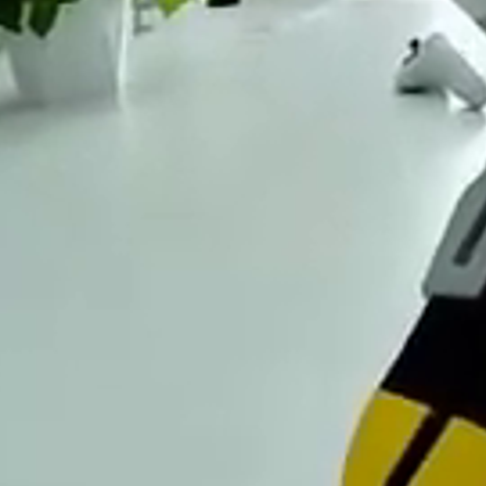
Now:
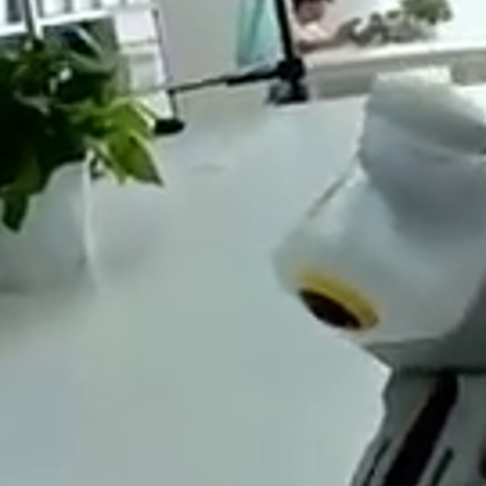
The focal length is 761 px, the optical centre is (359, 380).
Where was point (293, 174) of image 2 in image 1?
[346, 44]
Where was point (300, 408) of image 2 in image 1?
[340, 214]
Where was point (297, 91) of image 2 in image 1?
out of view
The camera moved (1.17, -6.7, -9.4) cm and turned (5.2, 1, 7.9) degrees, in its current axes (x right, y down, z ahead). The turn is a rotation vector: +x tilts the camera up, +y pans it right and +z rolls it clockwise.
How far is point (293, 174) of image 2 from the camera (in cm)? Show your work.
In image 1: (346, 44)
Lens distortion: too large to triangulate
Depth: about 111.9 cm
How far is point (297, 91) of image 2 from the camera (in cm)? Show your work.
In image 1: out of view, so can't triangulate
Depth: about 214.5 cm
